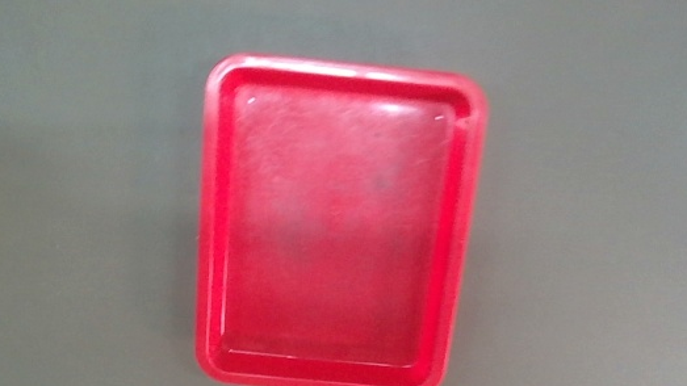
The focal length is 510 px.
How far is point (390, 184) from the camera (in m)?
0.520
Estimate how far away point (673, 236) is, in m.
0.529
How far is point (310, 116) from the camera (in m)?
0.506
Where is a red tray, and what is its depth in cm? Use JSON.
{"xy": [342, 166], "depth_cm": 51.7}
